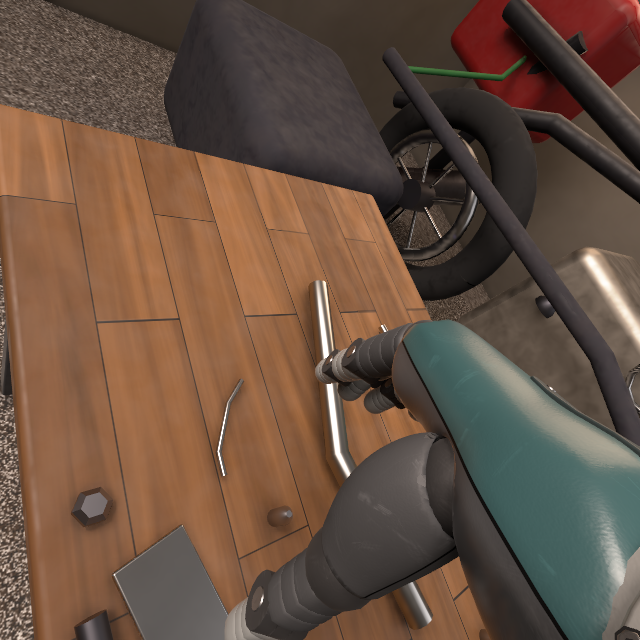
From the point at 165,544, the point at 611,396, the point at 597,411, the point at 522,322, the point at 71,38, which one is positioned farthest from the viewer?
the point at 71,38

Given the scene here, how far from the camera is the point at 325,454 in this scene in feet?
1.476

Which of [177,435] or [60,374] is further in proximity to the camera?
[177,435]

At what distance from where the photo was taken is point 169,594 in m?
0.310

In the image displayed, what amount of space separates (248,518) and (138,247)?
305mm

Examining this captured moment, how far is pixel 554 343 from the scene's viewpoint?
1357 millimetres

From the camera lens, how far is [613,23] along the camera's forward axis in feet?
4.629

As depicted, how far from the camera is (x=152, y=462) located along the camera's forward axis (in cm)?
35.1

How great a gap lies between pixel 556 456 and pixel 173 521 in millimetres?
347

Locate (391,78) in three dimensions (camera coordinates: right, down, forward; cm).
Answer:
(44.9, -151.6, 252.2)

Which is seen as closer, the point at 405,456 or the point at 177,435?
the point at 405,456

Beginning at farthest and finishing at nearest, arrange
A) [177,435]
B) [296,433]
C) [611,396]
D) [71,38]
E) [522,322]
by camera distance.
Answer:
1. [71,38]
2. [522,322]
3. [611,396]
4. [296,433]
5. [177,435]

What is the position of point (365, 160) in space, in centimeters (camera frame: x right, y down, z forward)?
(15.2, -53.1, 133.8)

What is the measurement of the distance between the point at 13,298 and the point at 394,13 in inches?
98.60

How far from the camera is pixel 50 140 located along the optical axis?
1.453 feet

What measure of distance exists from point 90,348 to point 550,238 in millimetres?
2653

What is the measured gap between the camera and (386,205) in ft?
4.790

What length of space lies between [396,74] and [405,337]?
165.2cm

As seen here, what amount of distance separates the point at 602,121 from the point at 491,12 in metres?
0.752

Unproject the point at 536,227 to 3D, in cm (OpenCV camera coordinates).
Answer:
(133.4, -57.0, 247.6)

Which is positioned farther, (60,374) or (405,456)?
(60,374)

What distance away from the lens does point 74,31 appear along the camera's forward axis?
1.618 m

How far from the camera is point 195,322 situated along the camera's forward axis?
441 millimetres
